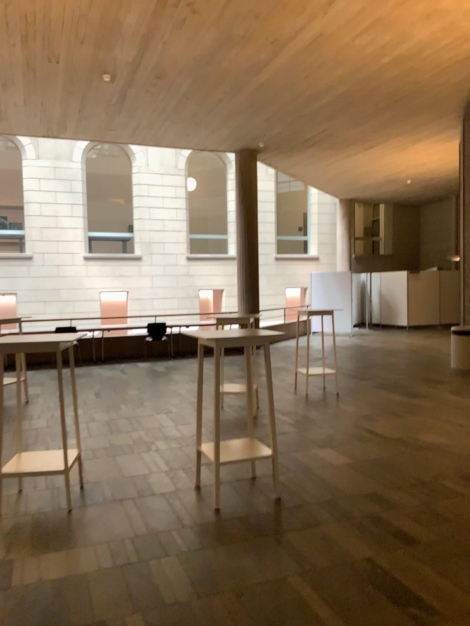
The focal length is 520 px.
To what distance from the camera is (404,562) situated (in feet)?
9.23

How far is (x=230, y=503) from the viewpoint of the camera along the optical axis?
3.58 metres

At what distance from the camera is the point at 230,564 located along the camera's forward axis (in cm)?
280

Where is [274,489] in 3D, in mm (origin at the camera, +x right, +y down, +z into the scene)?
(280, 1305, 3812)

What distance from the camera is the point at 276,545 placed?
3.00 metres

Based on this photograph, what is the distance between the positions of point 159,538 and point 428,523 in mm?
1684

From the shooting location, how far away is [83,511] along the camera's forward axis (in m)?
3.51

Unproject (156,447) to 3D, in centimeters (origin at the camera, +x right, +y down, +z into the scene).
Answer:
(-74, 127, 484)

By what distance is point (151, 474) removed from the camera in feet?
13.7

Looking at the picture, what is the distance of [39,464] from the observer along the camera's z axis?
3.63 m

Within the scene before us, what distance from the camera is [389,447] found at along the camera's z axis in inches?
186

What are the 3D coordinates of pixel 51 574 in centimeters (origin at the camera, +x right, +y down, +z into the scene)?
(-97, 139, 274)

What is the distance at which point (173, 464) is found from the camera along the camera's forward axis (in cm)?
439

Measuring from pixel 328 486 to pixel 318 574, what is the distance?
122 centimetres
